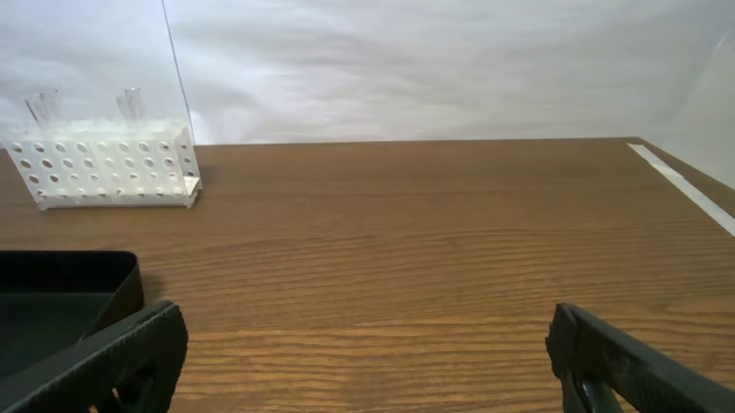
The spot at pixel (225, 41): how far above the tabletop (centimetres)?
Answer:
15.8
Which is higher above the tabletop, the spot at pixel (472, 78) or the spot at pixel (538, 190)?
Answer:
spot at pixel (472, 78)
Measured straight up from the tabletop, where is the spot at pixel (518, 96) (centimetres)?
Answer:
7.6
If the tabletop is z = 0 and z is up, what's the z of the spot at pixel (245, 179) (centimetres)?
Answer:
0.0
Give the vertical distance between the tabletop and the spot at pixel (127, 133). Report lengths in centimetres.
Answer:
9.0
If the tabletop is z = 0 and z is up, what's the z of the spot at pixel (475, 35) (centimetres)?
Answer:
16.6
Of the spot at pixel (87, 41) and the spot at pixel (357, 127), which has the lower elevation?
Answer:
spot at pixel (357, 127)
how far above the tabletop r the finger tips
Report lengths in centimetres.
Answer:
16.9
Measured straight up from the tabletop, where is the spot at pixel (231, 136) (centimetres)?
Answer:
1.5
